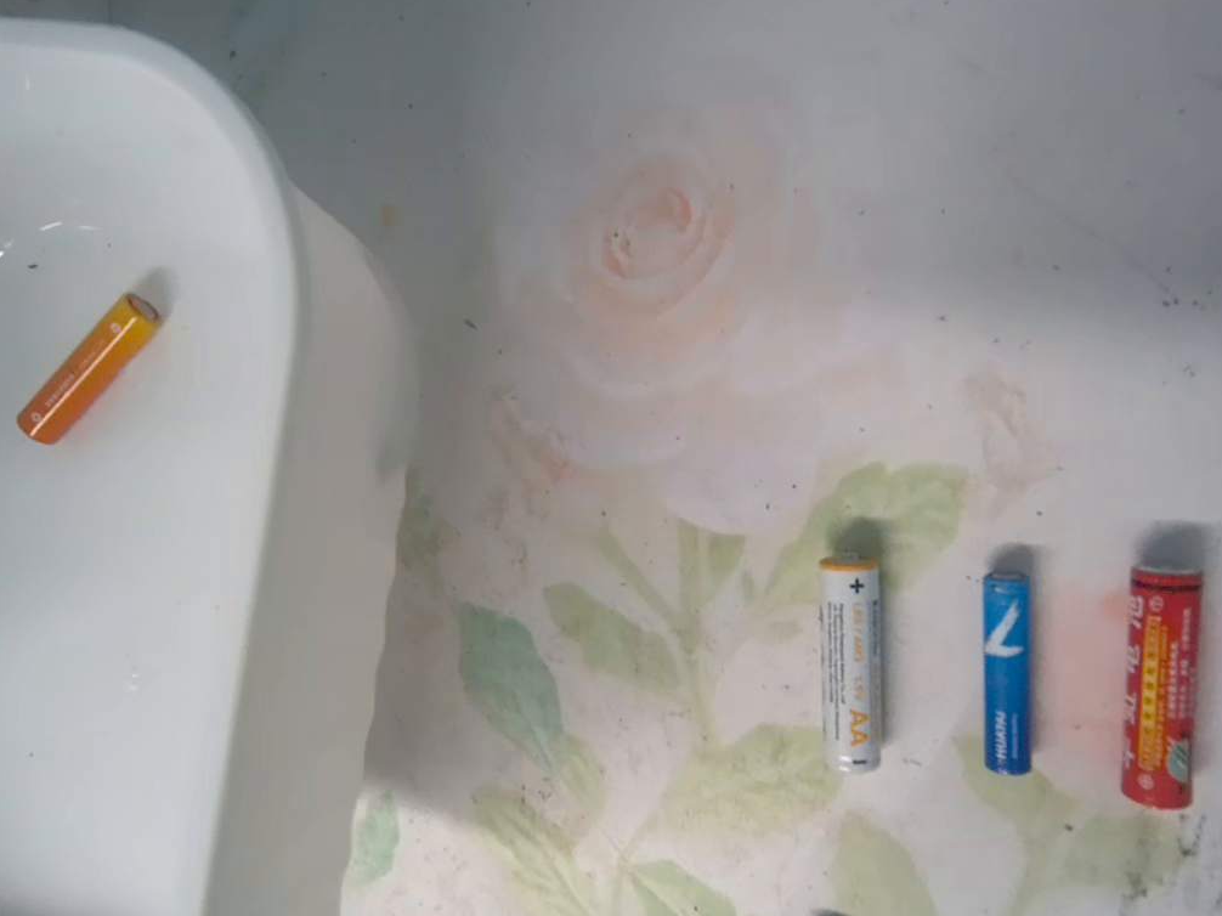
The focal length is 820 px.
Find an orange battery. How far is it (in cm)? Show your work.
Location: (123, 328)
Edges: (32, 436), (148, 302)
Apparent span = sqrt((148 - 32)**2 + (436 - 302)**2) = 177 px
Real span ~ 5.1 cm
Depth = focal length * real span / apparent span = 820 * 5.1 / 177 = 23.6 cm
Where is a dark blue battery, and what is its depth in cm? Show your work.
Location: (1006, 587)
Edges: (1007, 572), (1007, 774)
Apparent span = 774 - 572 = 202 px
Real span ~ 4.4 cm
Depth = focal length * real span / apparent span = 820 * 4.4 / 202 = 17.9 cm
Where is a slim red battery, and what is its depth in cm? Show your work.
Location: (1167, 597)
Edges: (1157, 808), (1166, 571)
Apparent span = sqrt((1166 - 1157)**2 + (808 - 571)**2) = 237 px
Real span ~ 4.8 cm
Depth = focal length * real span / apparent span = 820 * 4.8 / 237 = 16.6 cm
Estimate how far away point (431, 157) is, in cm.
24.5
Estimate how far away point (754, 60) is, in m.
0.21
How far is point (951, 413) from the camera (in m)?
0.20
